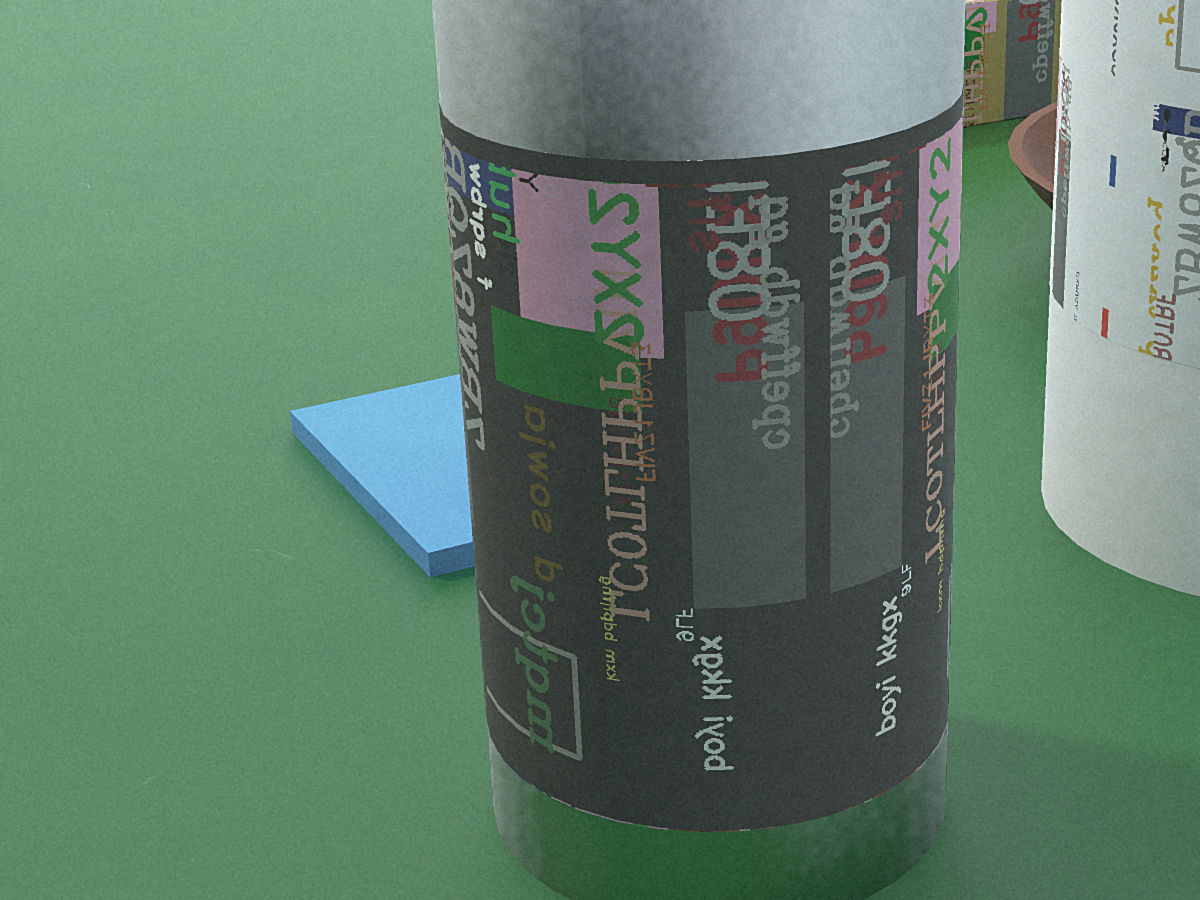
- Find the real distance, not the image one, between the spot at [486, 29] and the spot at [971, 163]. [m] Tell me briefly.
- Somewhere around 0.37 m.
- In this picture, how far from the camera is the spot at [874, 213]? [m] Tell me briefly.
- I'd estimate 0.24 m.
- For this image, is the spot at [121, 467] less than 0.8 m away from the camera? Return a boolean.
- true
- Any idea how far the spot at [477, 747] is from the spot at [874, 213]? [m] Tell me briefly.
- That's roughly 0.12 m.
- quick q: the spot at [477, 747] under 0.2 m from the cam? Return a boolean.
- false
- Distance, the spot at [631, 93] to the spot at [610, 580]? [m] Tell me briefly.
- Best guess: 0.06 m.
